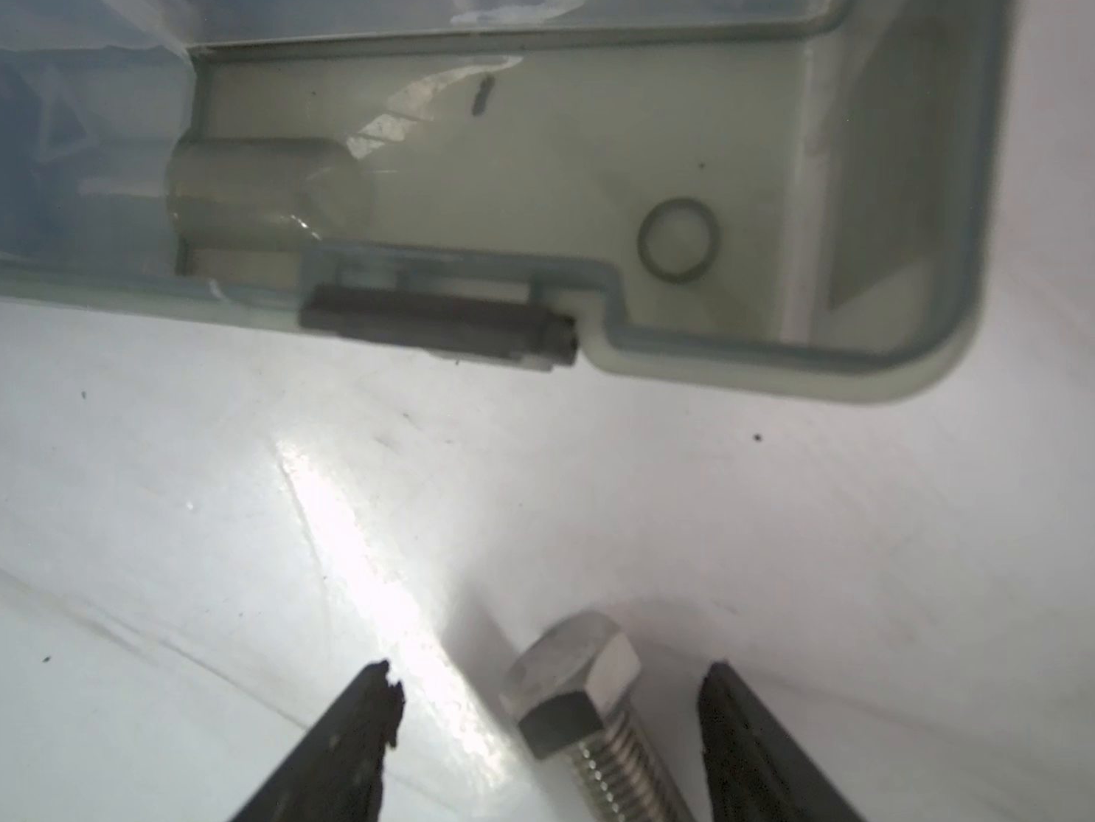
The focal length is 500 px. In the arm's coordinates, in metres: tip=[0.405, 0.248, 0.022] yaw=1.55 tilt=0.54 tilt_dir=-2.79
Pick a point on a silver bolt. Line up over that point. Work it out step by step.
Silver bolt: at (571, 678)
Going straight down, the gripper lands at: (534, 692)
Offset right in the image ≈ 0.009 m
Offset up in the image ≈ 0.008 m
Image right, in the arm's axes = (cos(yaw), sin(yaw)) = (cos(1.55), sin(1.55)) = (0.021, 1.000)
Image up, in the arm's axes = (-sin(yaw), cos(yaw)) = (-1.000, 0.021)
Move = offset right * image right + offset up * image up = 0.009 * (0.021, 1.000) + 0.008 * (-1.000, 0.021) = (-0.008, 0.009) m
Target = tip + move = (0.405, 0.248) + (-0.008, 0.009) = (0.397, 0.257) m
Length of the move = sqrt((-0.008)^2 + 0.009^2) = 0.012 m
Lined up before the move (within 0.02 m)? 0.012 < 0.02, so yes
